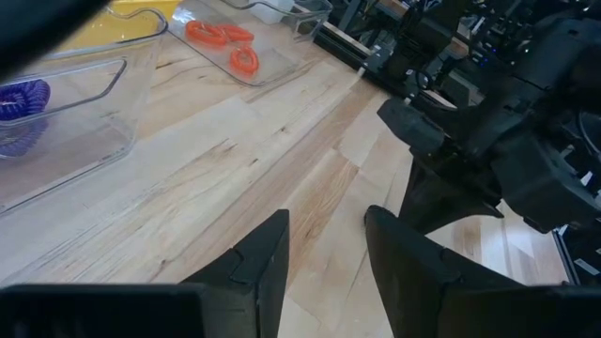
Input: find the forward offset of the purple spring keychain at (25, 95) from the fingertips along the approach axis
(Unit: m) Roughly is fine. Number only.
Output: 0.12
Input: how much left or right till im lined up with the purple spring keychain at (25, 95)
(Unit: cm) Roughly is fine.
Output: 21 left
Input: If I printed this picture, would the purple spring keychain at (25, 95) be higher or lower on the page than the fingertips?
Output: higher
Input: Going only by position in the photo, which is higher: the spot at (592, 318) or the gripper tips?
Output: the gripper tips
